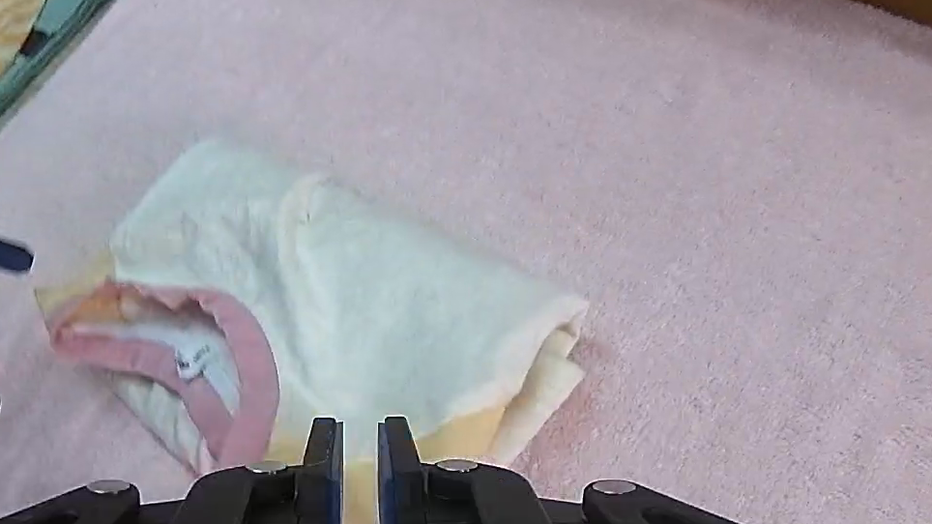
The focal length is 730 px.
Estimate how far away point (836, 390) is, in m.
0.234
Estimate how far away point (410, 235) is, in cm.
32.0
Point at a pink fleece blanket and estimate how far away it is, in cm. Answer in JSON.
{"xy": [833, 231], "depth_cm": 25.8}
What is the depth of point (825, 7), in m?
0.296
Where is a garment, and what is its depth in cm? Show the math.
Pixel: (253, 301)
Endpoints: (198, 470), (406, 219)
Span in the image = sqrt((406 - 198)^2 + (470 - 219)^2) = 326 px
True span: about 14.7 cm
Distance from the camera = focal length * true span / span in the image = 730 * 14.7 / 326 = 32.9 cm
